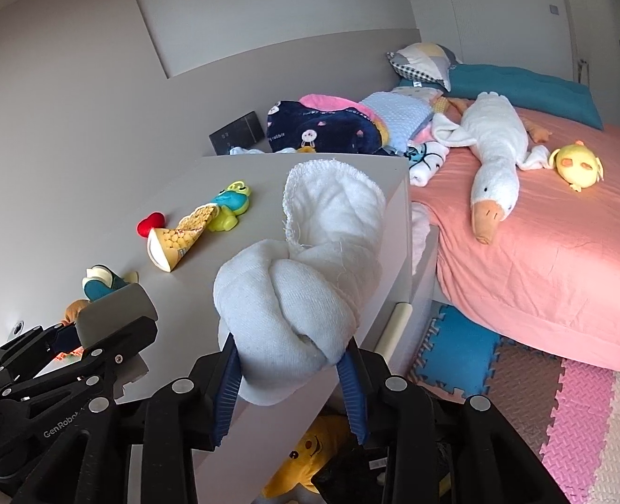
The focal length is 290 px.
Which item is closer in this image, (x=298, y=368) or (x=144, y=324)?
(x=298, y=368)

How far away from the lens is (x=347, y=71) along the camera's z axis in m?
1.091

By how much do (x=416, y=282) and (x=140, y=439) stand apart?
63.6cm

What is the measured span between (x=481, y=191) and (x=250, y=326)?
2.364 ft

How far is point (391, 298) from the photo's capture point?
0.572 metres

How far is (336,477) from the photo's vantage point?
520 millimetres

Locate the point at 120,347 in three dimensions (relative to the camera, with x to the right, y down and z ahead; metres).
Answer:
(-0.105, 0.053, 0.129)

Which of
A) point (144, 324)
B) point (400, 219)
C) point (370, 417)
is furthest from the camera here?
point (400, 219)

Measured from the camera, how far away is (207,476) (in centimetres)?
16.3

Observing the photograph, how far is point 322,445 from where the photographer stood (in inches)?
26.76

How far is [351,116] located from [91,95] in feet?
1.879

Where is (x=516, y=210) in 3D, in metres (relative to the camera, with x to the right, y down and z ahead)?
(0.555, -0.112, 0.620)

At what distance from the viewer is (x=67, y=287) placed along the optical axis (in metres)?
0.358

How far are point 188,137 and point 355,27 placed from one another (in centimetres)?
111.3

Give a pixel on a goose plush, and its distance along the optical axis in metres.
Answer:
(497,154), 0.691 metres

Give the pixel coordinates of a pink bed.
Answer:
(548,248)

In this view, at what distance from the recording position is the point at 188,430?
0.193 ft

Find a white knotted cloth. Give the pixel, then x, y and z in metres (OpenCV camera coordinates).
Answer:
(303,289), at (-0.002, 0.014, 0.103)

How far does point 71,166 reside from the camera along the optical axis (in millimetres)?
390

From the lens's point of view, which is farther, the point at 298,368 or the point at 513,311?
the point at 513,311
